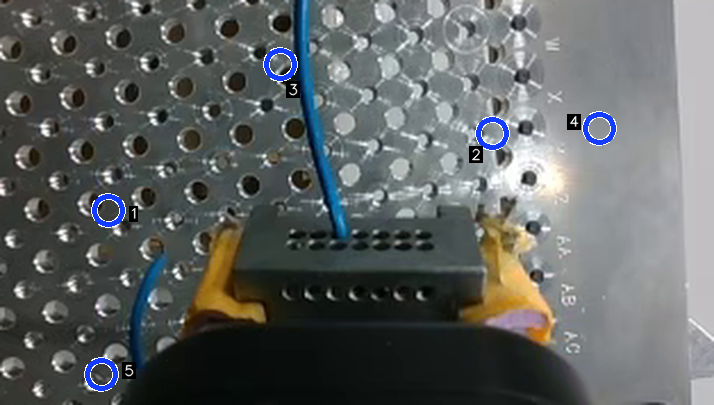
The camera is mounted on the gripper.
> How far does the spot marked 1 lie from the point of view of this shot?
approximately 262 millimeters
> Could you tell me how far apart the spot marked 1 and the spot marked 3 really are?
approximately 87 millimeters
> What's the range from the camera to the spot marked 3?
approximately 260 millimeters
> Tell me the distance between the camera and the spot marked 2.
approximately 269 millimeters
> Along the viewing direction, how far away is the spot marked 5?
approximately 269 millimeters
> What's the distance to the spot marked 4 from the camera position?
approximately 272 millimeters
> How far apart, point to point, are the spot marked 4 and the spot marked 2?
approximately 43 millimeters
